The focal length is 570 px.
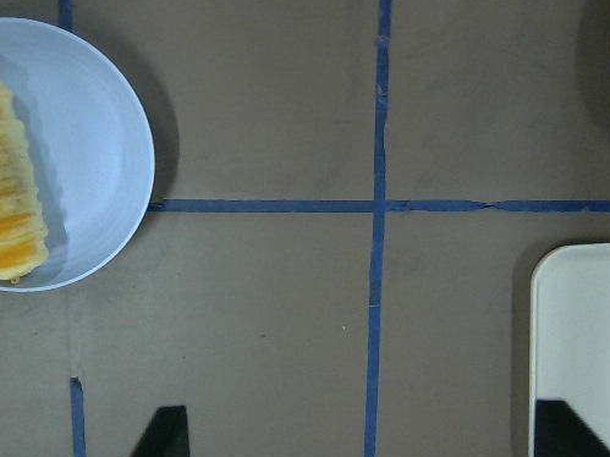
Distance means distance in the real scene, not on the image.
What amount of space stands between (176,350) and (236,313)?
58mm

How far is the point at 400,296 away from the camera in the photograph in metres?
0.476

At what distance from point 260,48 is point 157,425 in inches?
13.96

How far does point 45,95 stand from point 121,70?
6.0 cm

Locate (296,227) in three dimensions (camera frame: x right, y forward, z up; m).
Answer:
(-0.007, 0.462, 0.001)

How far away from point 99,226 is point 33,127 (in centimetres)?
9.0

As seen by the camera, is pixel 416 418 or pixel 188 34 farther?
pixel 416 418

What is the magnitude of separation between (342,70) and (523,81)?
0.147 m

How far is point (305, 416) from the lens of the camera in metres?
0.490

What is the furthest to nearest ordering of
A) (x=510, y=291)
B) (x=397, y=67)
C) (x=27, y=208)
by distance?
1. (x=510, y=291)
2. (x=397, y=67)
3. (x=27, y=208)

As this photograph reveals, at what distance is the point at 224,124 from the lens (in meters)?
0.445

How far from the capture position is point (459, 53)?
44.5cm

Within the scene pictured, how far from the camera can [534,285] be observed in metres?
0.473

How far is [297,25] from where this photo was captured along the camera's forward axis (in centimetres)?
43.5

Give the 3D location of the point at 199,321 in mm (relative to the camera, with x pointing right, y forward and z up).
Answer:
(-86, 471, -77)

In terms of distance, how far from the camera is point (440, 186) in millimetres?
462

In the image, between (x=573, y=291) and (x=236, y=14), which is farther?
(x=573, y=291)

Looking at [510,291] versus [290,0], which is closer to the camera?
[290,0]

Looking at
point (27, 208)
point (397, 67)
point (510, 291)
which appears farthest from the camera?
point (510, 291)

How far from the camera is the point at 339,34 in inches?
17.25

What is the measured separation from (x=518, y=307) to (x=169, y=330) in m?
0.294

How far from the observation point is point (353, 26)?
17.23 inches

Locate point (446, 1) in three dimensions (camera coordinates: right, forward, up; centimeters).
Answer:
(11.1, 43.8, 17.8)
